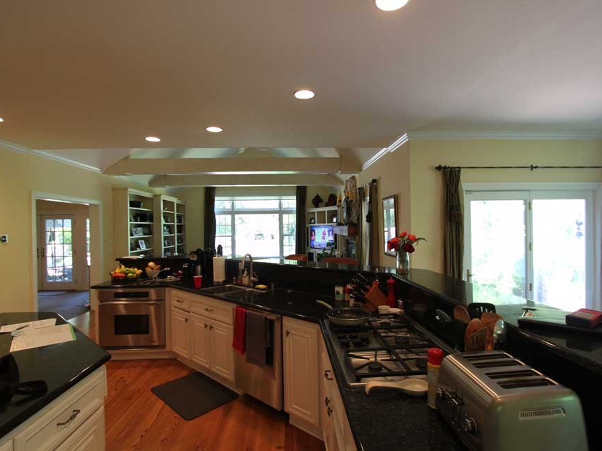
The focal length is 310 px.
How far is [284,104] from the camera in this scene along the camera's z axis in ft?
8.49

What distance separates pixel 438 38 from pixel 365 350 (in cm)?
168

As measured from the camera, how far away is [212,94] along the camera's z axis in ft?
7.84

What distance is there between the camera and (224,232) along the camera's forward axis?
9.14 meters

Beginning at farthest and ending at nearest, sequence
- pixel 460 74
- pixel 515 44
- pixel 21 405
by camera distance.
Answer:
pixel 460 74 → pixel 515 44 → pixel 21 405

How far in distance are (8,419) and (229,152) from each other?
669 cm

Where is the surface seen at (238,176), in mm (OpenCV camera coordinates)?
(-1497, -1171, 7602)

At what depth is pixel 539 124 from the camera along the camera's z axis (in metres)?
3.14

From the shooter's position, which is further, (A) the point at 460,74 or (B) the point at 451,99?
(B) the point at 451,99

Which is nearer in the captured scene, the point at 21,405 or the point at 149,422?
the point at 21,405

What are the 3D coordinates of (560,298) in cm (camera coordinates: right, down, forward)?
(303, 85, 355)

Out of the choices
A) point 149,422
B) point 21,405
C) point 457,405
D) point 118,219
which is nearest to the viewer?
point 457,405

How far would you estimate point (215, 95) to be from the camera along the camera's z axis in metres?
2.40

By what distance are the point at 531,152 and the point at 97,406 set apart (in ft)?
14.3

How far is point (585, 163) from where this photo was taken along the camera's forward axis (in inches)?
135

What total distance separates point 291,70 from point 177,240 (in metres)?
7.33

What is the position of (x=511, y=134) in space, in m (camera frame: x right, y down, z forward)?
(2.31, -1.00, 3.37)

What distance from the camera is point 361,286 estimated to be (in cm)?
253

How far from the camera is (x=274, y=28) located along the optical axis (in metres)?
1.58

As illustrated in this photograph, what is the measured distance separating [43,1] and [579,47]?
9.07 feet

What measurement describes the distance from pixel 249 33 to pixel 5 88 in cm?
191

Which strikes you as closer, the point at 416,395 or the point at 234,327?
the point at 416,395

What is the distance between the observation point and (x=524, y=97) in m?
2.48
